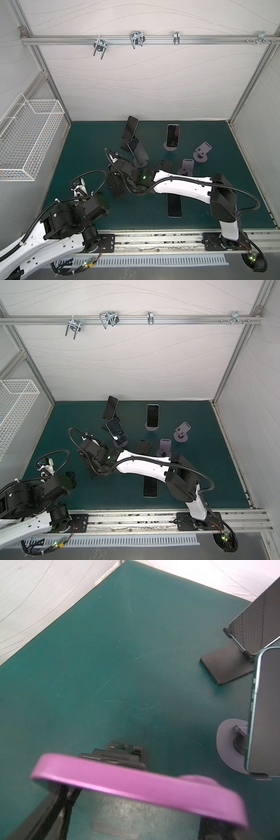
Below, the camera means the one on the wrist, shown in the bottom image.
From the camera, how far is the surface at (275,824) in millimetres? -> 230 millimetres.
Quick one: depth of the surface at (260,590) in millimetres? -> 405 millimetres.
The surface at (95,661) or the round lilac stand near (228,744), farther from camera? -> The surface at (95,661).
